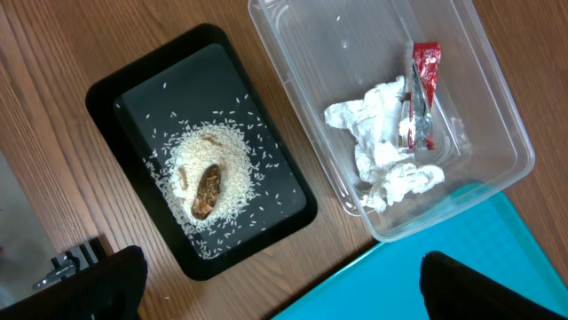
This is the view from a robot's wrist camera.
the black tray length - 11 in
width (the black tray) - 8 in
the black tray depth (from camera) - 14 in
